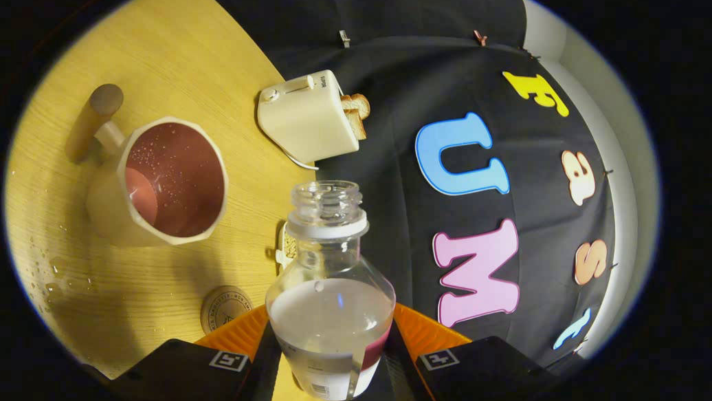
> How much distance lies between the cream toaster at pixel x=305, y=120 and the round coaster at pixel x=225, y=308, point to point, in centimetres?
~35 cm
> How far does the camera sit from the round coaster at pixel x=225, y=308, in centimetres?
~20 cm
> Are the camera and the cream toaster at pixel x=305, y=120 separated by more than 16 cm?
yes
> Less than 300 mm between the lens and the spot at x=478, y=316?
no
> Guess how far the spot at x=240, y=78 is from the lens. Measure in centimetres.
~36 cm
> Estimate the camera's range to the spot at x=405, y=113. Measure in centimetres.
~70 cm
